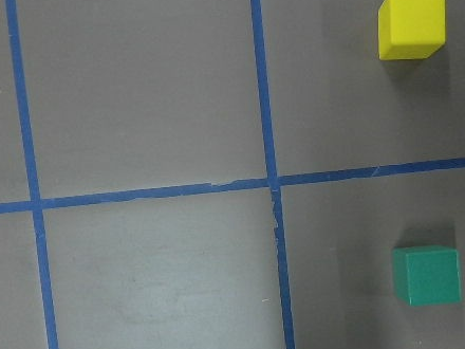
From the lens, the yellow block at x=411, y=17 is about four hundred thirty-four millimetres away.
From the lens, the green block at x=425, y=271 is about four hundred forty-eight millimetres away.
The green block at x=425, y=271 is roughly fifty-nine millimetres across.
